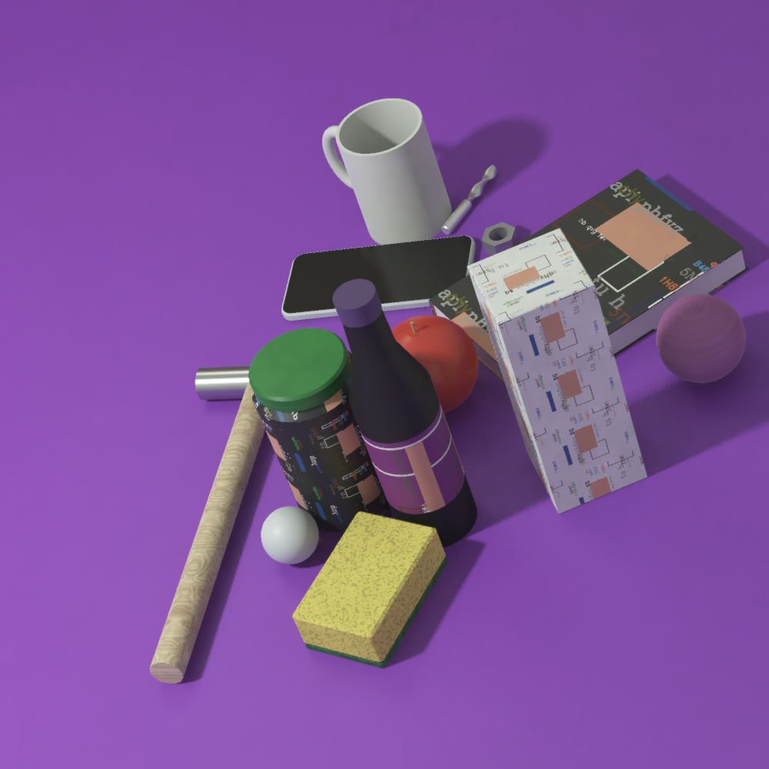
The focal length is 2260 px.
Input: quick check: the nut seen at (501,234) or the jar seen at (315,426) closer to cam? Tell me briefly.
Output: The jar, I think.
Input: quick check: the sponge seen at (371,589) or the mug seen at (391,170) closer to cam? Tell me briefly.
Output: The sponge, I think.
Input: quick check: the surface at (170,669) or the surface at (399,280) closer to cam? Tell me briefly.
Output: The surface at (170,669), I think.
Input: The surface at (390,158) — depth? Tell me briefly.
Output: 6.1 ft or so.
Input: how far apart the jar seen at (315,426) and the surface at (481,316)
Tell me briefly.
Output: About 0.8 ft.
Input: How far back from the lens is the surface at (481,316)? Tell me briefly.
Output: That's 5.9 ft.
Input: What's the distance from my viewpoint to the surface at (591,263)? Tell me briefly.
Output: I'd estimate 5.9 ft.
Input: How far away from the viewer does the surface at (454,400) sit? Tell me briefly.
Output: I'd estimate 5.7 ft.
